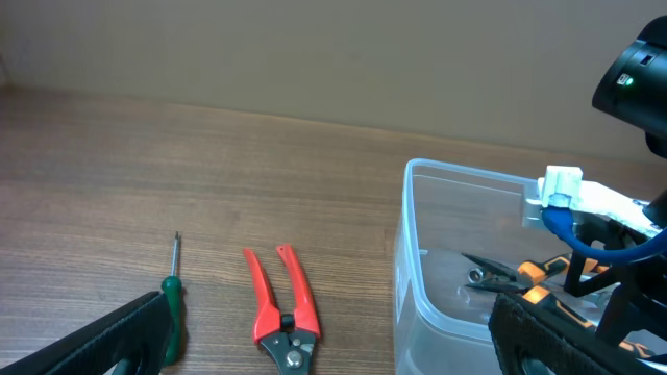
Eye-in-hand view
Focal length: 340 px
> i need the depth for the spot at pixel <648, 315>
It's roughly 19.3 centimeters from the lens.
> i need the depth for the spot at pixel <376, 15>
It's roughly 51.8 centimeters from the lens.
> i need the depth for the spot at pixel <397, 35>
It's roughly 53.5 centimeters from the lens.
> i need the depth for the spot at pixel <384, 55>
It's roughly 55.3 centimeters from the lens.
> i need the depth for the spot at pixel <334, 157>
It's roughly 51.2 centimeters from the lens.
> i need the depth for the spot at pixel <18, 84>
It's roughly 57.7 centimeters from the lens.
